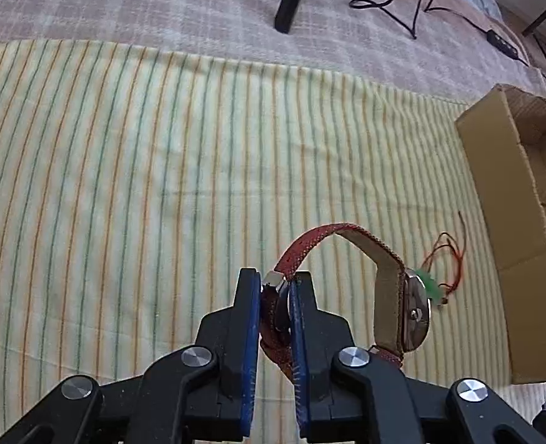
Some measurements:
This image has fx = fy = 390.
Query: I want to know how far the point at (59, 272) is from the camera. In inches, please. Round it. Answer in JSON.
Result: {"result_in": 6}
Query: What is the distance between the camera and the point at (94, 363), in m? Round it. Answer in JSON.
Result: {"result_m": 0.16}
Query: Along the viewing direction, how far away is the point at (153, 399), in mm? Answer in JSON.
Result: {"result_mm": 67}
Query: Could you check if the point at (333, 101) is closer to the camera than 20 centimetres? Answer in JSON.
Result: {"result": false}
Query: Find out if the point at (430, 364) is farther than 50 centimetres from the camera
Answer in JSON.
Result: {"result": false}
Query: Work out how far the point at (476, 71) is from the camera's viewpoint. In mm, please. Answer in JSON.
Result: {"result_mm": 390}
